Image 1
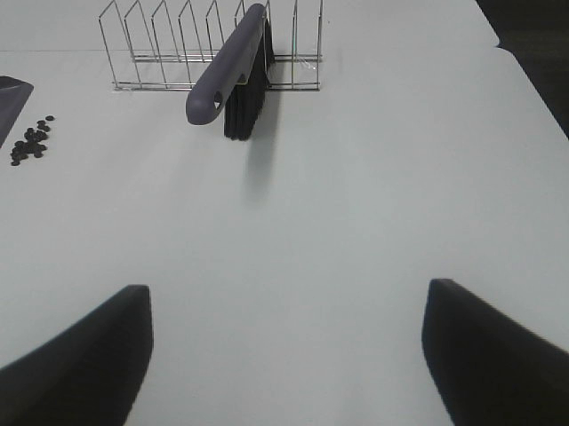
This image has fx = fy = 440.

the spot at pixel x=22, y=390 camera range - 7.0 centimeters
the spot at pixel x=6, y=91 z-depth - 65.8 centimeters
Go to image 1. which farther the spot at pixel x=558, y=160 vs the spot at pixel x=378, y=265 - The spot at pixel x=558, y=160
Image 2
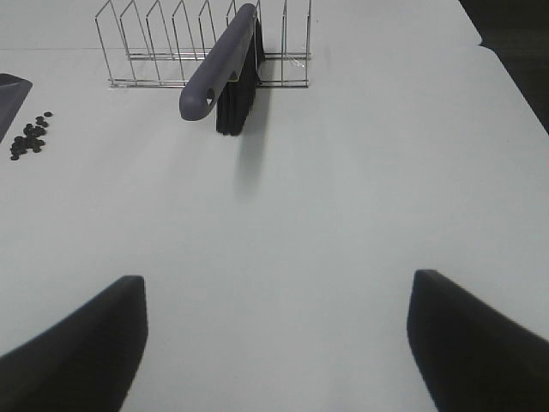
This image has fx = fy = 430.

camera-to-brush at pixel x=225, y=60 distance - 46.0 centimeters
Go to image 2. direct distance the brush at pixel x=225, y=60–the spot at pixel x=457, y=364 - 41.6 centimeters
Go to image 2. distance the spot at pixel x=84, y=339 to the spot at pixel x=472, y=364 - 7.8 centimeters
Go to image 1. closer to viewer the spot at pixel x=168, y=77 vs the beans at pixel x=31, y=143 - The beans at pixel x=31, y=143
